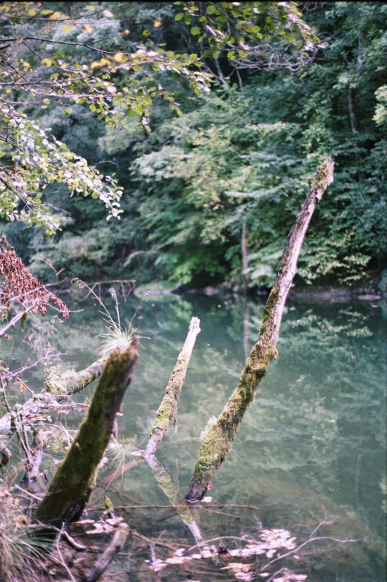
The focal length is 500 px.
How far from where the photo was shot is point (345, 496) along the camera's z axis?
4.07m

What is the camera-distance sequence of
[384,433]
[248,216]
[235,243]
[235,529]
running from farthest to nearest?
[235,243] > [248,216] > [384,433] > [235,529]

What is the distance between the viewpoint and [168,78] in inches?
748

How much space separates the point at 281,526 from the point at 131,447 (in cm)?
193

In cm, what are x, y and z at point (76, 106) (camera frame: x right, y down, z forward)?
(-515, -814, 2230)

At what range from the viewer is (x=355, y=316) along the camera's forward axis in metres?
12.8

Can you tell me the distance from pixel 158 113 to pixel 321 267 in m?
9.35

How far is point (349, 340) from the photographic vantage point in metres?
9.93

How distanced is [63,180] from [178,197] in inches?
766

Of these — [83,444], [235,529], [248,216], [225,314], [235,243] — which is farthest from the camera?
[235,243]

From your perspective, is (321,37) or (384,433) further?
(321,37)

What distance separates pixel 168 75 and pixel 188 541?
56.2 ft

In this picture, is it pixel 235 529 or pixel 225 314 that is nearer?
pixel 235 529

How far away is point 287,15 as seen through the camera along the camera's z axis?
126 inches

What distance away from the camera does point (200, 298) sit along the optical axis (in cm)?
2000

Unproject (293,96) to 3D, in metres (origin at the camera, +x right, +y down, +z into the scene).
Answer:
(3.47, -6.78, 17.58)

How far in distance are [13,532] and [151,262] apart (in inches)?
864

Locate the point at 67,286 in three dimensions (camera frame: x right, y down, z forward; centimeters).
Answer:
(-659, -23, 2634)

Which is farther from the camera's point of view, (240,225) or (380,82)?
(240,225)

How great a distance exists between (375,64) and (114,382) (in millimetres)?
14318

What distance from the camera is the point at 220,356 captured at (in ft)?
30.8

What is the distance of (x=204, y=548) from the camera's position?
3.29 metres

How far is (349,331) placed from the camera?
10.8 m
